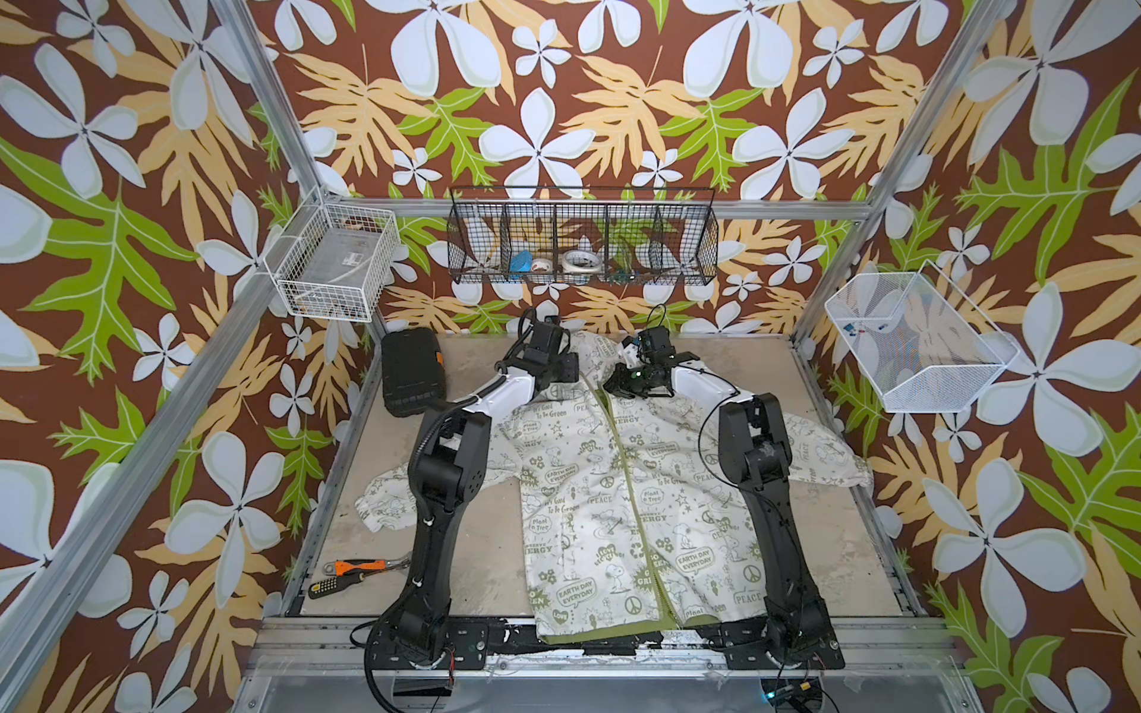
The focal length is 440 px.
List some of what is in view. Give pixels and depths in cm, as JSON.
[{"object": "black plastic case", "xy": [412, 359], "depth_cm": 110.6}, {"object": "black wire basket", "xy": [590, 236], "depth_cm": 100.3}, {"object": "blue object in basket", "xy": [521, 262], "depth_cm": 95.2}, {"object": "white wire basket", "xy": [333, 259], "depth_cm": 87.3}, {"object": "white mesh basket", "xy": [900, 325], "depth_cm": 89.2}, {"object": "white tape roll", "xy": [574, 261], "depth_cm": 100.3}]
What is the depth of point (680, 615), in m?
0.775
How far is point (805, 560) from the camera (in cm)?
67.1
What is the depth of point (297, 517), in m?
0.885
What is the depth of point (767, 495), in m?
0.659
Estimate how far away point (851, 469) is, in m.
0.969
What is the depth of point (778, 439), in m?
0.672
